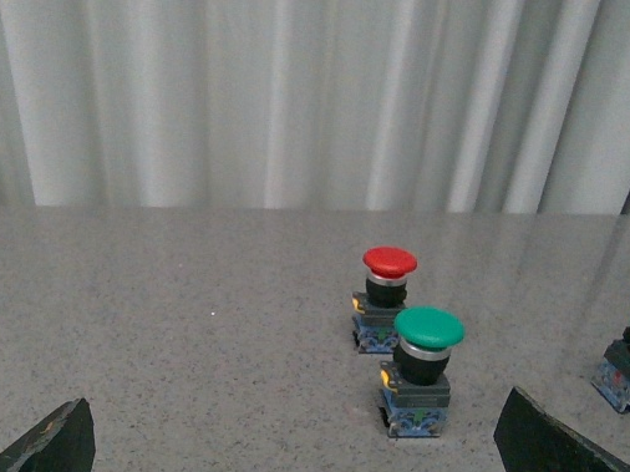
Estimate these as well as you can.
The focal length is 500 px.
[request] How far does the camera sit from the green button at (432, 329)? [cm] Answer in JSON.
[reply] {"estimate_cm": 27.5}
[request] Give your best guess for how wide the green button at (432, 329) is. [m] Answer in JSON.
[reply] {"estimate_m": 0.036}
